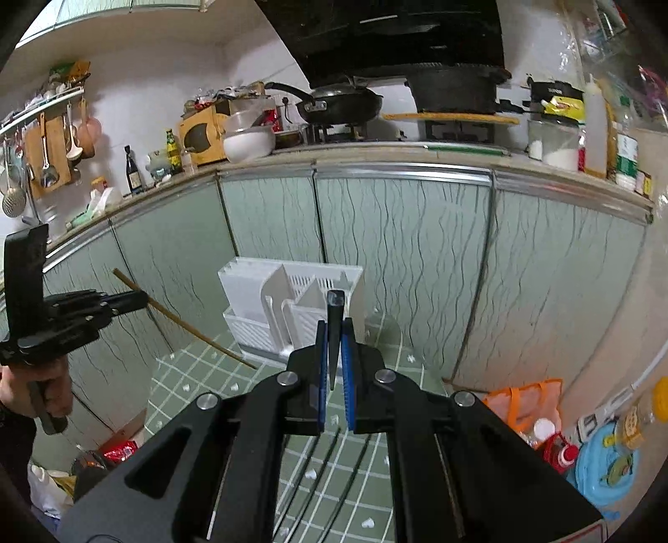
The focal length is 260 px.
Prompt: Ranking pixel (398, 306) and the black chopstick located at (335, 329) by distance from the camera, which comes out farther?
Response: Pixel (398, 306)

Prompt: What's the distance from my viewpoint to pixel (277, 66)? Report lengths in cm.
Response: Approx. 109.2 centimeters

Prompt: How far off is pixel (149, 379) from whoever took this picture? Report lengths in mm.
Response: Approx. 725 millimeters

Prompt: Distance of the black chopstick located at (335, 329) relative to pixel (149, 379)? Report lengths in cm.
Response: Approx. 100.7 centimeters

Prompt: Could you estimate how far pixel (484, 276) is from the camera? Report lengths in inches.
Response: Approx. 20.5 inches

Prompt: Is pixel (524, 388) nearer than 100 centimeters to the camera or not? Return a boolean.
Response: True

